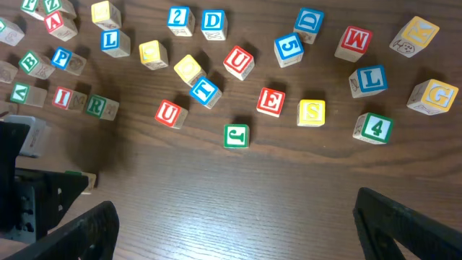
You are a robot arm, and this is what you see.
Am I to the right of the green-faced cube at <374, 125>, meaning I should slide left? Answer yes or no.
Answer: no
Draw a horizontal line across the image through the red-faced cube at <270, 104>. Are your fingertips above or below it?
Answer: below
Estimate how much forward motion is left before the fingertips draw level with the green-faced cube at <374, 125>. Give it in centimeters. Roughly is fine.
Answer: 18cm
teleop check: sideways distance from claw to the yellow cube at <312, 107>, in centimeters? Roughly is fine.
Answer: right 10cm
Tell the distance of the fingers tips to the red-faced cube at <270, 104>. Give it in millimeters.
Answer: 220mm
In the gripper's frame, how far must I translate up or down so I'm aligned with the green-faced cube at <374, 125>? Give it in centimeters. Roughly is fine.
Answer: down 4cm
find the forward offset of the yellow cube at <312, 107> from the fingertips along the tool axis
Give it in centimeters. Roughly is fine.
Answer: 20cm
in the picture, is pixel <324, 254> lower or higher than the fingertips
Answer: lower
